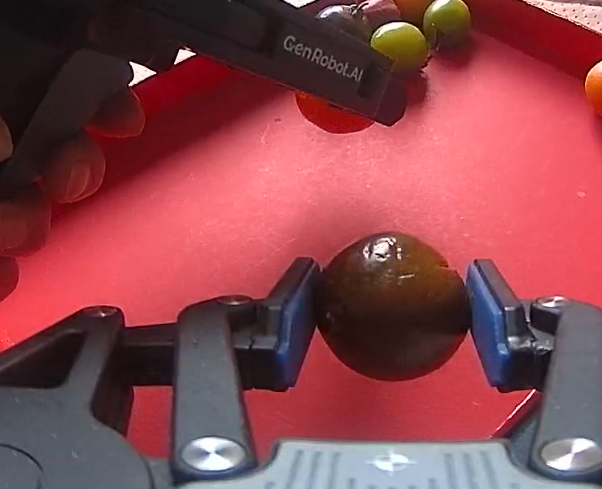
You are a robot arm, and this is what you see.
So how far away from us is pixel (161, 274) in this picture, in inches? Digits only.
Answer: 10.3
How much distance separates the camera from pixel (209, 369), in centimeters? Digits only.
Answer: 8.1
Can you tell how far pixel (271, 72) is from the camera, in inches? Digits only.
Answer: 5.8
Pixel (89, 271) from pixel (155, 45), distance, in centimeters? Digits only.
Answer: 15.4
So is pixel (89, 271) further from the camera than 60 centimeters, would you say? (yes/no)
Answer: No.
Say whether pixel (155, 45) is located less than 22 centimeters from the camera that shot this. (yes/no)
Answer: Yes.
